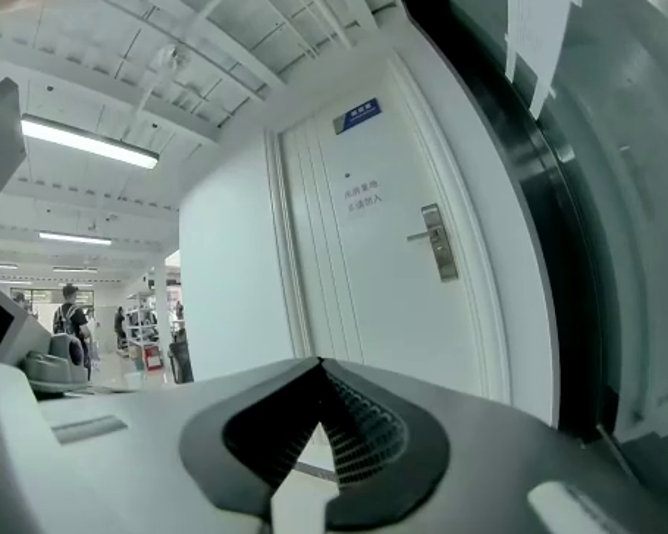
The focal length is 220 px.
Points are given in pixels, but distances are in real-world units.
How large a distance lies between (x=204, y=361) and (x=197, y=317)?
0.42m

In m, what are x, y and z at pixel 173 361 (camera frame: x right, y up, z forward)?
(-1.866, -1.146, 2.185)

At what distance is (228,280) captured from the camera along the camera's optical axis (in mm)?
1607

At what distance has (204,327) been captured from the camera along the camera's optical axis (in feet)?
5.92

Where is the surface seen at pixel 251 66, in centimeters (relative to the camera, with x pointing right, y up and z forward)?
(-60.5, 146.3, 120.2)

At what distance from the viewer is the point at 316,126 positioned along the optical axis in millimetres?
1259

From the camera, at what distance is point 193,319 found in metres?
1.93

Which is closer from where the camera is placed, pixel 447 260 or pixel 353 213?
pixel 447 260

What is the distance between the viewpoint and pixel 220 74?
47.82 inches

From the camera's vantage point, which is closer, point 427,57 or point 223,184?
point 427,57

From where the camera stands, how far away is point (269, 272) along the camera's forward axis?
4.505 feet

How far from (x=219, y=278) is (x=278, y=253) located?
2.345 ft

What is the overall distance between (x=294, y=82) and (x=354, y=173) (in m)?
1.00

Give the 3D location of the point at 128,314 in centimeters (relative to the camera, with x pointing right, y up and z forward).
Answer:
(-501.3, -126.7, 423.4)

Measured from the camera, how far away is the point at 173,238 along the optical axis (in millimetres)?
4009

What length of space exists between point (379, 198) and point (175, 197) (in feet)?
11.16

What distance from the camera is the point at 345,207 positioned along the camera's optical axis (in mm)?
1148

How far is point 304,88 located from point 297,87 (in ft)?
0.30

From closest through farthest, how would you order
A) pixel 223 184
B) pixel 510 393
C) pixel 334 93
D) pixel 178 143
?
pixel 510 393
pixel 334 93
pixel 223 184
pixel 178 143

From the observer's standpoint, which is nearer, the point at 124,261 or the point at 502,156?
the point at 502,156

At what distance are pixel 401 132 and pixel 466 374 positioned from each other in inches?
46.36

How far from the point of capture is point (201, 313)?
183.0 centimetres

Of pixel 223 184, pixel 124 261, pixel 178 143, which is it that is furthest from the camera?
pixel 124 261
